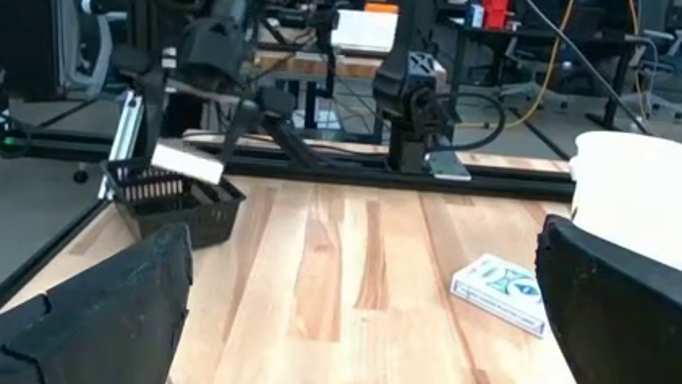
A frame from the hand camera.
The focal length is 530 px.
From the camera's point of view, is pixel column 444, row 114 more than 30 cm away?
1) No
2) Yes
2
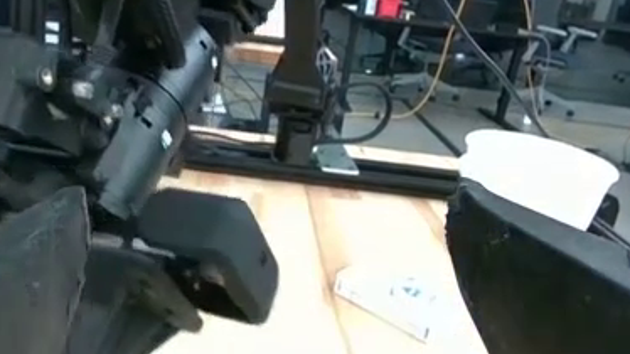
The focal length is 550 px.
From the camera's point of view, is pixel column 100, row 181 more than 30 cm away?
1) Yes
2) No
2
